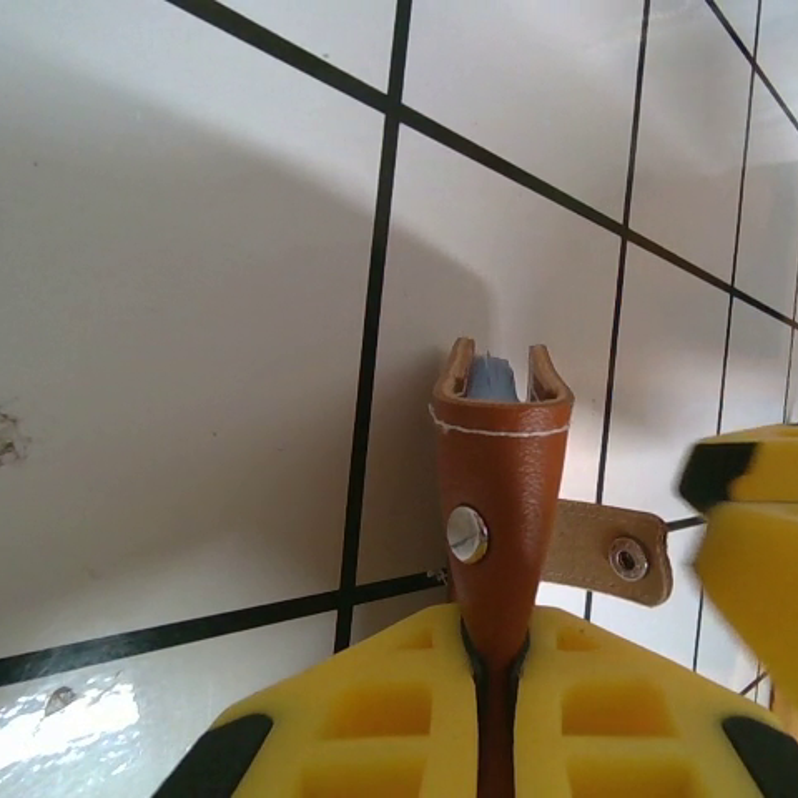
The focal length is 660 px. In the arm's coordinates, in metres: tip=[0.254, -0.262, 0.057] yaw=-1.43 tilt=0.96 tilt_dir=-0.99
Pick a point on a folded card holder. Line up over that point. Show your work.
Folded card holder: at (499, 482)
Where the gripper would land: (293, 569)
Offset right in the picture ≈ -0.010 m, ignoring height (the point only appears right of the landing spot because of the viewpoint)
Offset up in the picture ≈ 0.026 m
Picture right, in the arm's axes = (cos(yaw), sin(yaw)) = (cos(-1.43), sin(-1.43)) = (0.140, -0.990)
Picture up, in the arm's axes = (-sin(yaw), cos(yaw)) = (0.990, 0.140)
Move = offset right × picture right + offset up × picture up = -0.010 × (0.140, -0.990) + 0.026 × (0.990, 0.140) = (0.024, 0.014) m
New position = tip + move = (0.254, -0.262) + (0.024, 0.014) = (0.278, -0.248) m
Length of the move = √(0.024² + 0.014²) = 0.028 m
Lined up to begin with (within 0.02 m)? 0.028 ≥ 0.02, so no
